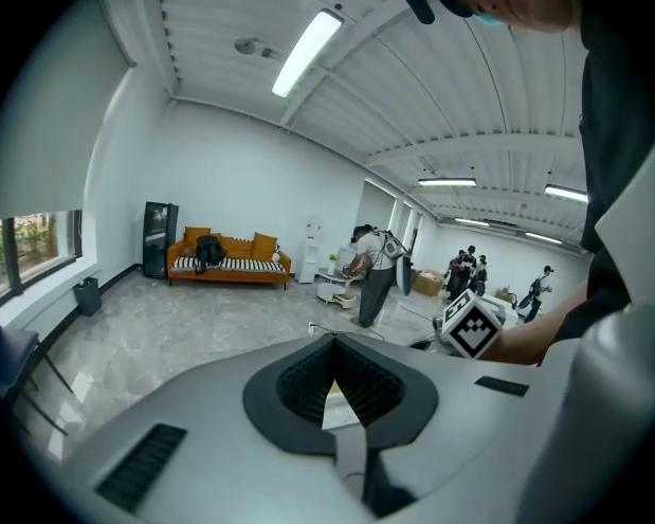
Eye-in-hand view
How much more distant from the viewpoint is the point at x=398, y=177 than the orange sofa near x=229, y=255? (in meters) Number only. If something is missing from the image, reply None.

1.50

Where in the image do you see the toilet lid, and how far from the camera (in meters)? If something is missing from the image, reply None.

None

